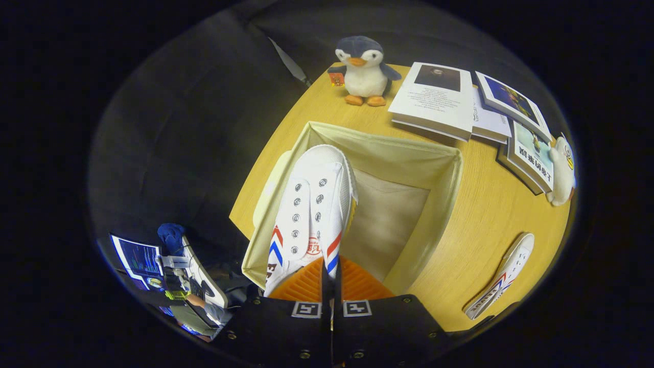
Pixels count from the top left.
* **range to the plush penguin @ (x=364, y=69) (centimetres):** 27
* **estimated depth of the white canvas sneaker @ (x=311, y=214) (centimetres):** 14
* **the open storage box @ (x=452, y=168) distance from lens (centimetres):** 15
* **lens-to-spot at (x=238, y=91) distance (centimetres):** 58
